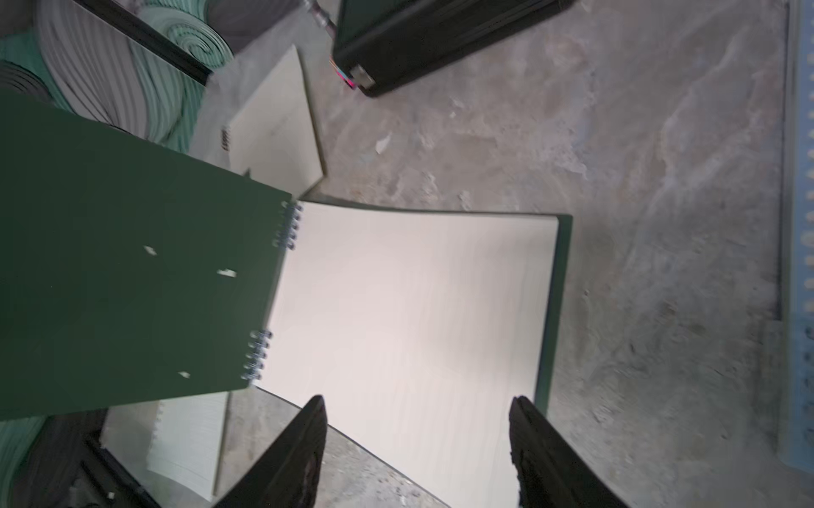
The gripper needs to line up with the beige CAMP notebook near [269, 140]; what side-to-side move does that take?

21.3 centimeters left

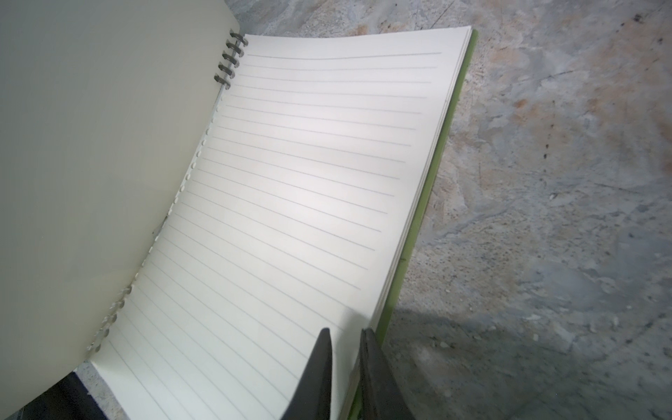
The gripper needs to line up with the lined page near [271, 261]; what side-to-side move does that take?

4.0 centimeters left

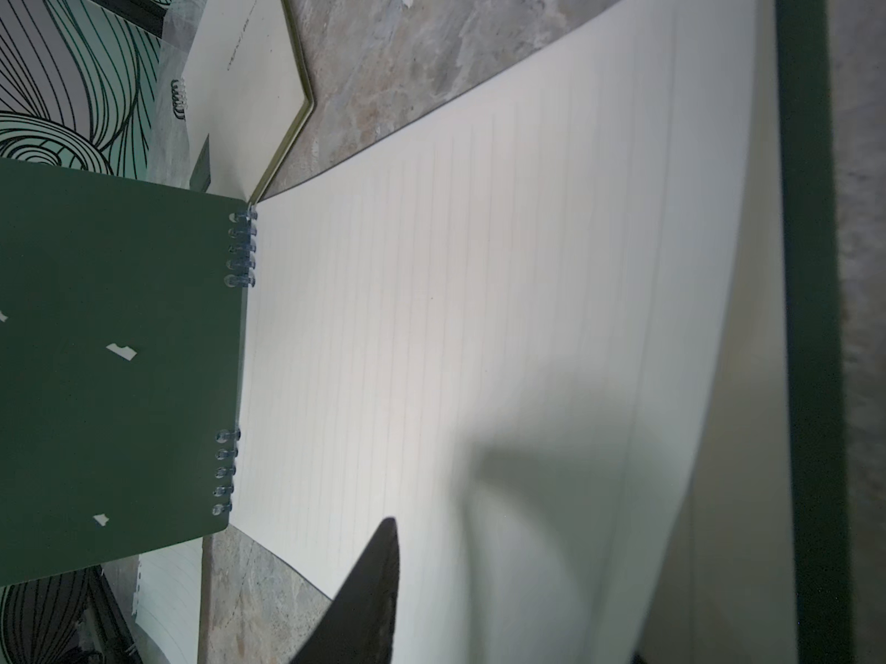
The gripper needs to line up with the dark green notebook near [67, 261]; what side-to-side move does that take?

19.5 centimeters left

